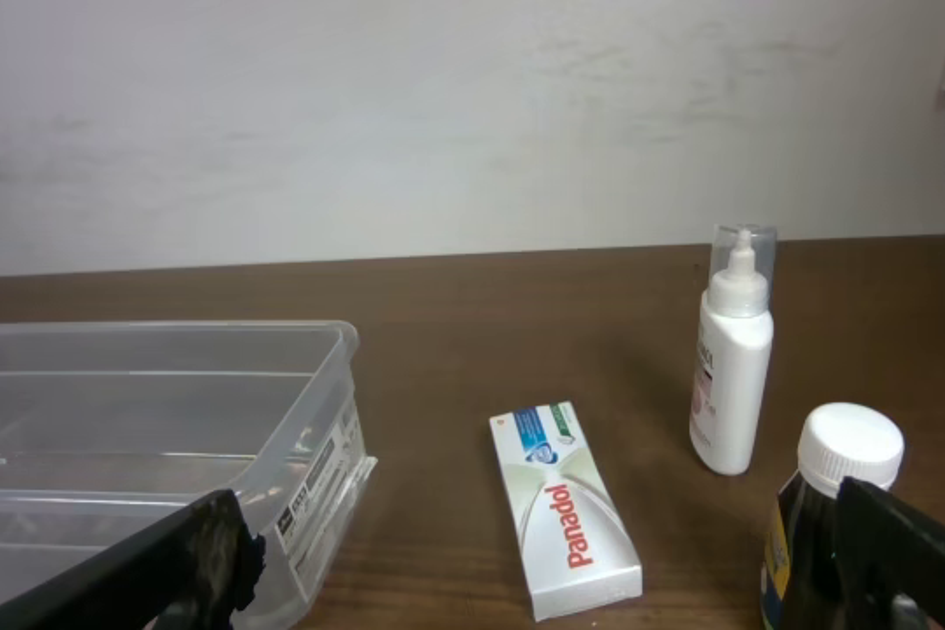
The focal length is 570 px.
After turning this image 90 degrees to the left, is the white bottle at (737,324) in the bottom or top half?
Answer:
Top
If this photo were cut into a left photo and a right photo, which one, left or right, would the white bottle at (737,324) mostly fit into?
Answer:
Right
